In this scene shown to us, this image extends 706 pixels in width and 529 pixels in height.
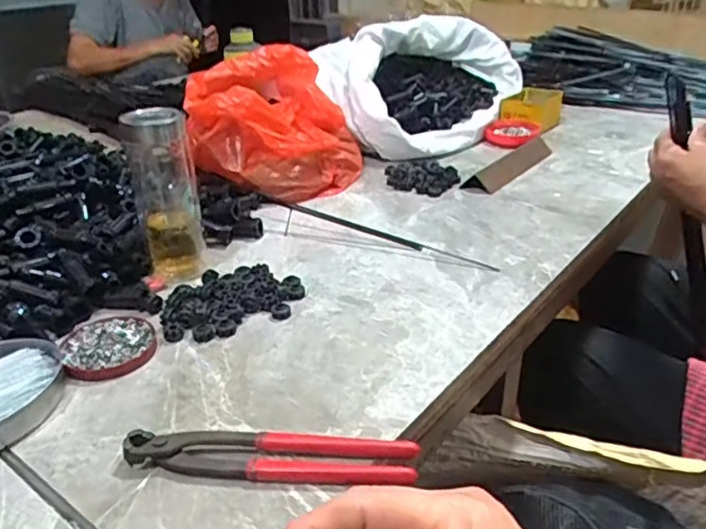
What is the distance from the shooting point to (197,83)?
902mm

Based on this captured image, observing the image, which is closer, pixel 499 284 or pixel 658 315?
pixel 499 284

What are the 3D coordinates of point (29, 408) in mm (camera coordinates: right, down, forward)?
(-249, 111, 478)

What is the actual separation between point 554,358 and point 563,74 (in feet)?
2.109

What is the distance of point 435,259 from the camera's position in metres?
0.684

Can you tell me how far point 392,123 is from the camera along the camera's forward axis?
3.084ft

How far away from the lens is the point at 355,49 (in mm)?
1014

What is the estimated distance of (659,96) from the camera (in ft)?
3.684

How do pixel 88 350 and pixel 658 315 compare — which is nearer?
pixel 88 350

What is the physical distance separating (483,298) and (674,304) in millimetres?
476

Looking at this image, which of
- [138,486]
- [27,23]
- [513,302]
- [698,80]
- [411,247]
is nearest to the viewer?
[138,486]

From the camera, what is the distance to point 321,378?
1.690 ft

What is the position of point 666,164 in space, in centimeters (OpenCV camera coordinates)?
(33.7, -10.8, 66.7)

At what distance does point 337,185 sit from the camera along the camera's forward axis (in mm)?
868

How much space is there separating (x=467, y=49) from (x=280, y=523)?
3.063 feet

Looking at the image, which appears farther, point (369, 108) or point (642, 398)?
point (369, 108)

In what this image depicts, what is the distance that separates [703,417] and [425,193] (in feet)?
1.411

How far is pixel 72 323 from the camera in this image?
1.927 feet

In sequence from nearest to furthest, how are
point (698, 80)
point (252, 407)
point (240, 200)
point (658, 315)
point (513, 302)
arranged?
point (252, 407) → point (513, 302) → point (240, 200) → point (658, 315) → point (698, 80)

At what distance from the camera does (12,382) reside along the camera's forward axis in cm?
50.0

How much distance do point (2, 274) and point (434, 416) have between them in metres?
0.434

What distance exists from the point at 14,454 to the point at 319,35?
1580 mm

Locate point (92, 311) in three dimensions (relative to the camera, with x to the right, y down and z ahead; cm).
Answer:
(-25.6, 4.6, 61.1)
